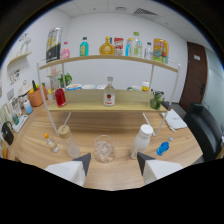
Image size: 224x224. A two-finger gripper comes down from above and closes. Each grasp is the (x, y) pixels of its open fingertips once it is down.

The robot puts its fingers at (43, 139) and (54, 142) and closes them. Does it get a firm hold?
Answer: Yes

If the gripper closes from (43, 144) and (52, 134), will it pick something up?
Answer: Yes

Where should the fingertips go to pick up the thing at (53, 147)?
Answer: [[45, 144], [52, 136]]

